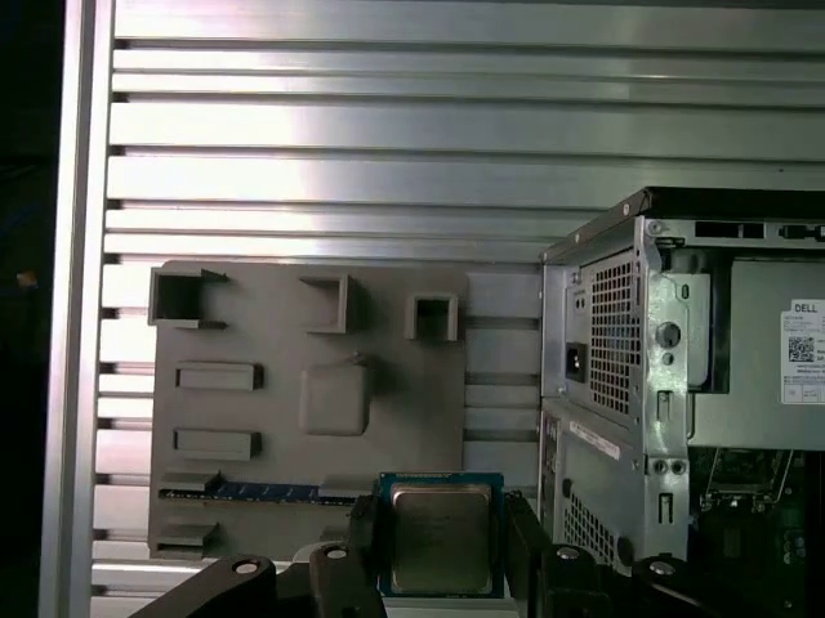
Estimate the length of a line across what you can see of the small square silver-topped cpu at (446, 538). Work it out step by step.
Physical span ≈ 2.8 cm
Edge pixels: (395, 538), (490, 538)
Span in pixels = 490 - 395 = 95 px
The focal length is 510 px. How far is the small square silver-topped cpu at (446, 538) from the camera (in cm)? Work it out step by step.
Distance = focal length * physical span / span in pixels = 510 * 2.8 / 95 = 15.0 cm
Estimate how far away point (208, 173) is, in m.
0.369
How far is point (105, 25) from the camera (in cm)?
37.4
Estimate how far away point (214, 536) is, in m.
0.352
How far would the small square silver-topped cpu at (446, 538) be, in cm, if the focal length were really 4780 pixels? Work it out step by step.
Distance = focal length * physical span / span in pixels = 4780 * 2.8 / 95 = 140.9 cm
